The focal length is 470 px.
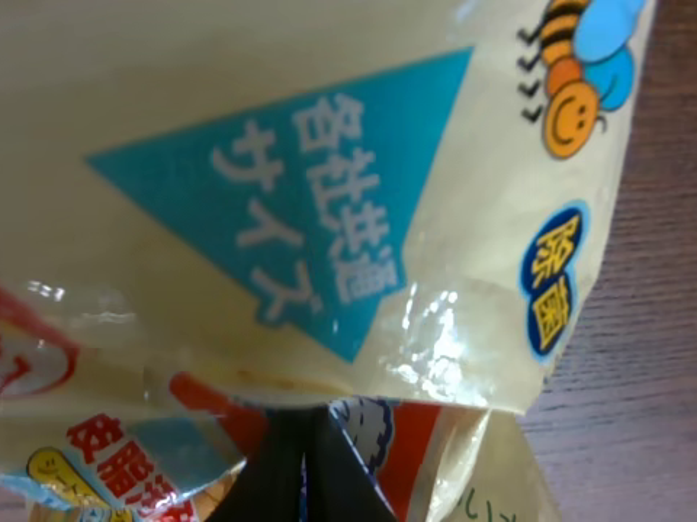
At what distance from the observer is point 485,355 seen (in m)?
0.088

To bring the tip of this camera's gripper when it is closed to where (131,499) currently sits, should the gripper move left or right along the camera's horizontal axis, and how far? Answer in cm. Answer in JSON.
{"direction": "left", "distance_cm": 3.2}

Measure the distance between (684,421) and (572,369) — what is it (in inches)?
2.03

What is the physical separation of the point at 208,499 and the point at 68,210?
6.1 centimetres

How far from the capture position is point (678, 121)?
0.325 feet

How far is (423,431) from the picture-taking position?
0.304 ft

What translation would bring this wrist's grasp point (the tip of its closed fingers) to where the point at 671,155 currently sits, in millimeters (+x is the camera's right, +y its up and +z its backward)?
(76, 56, -8)

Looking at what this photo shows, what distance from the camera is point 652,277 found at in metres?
0.118

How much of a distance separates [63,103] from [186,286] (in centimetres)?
3.3

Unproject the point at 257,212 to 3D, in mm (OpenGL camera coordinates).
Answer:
(-14, 7, -69)

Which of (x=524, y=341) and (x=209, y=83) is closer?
(x=209, y=83)

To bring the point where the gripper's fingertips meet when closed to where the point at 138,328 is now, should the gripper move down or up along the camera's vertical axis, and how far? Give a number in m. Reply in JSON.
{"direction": "up", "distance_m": 0.023}

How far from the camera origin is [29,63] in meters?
0.064

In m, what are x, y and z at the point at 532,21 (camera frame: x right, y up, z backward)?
(0.025, 0.033, -0.067)

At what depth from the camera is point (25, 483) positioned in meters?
0.083

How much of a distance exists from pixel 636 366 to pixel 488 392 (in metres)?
0.065

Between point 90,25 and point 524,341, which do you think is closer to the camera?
point 90,25

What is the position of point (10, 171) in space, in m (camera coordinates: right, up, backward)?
(-0.052, 0.014, -0.067)

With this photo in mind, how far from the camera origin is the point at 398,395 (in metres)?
0.086

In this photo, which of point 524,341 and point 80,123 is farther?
point 524,341

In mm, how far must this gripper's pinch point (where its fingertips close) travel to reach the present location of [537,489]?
53

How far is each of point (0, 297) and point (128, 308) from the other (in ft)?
0.066

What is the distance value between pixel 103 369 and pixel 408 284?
0.180 feet

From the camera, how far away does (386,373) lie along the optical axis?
8.3 cm

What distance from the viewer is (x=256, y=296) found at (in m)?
0.075
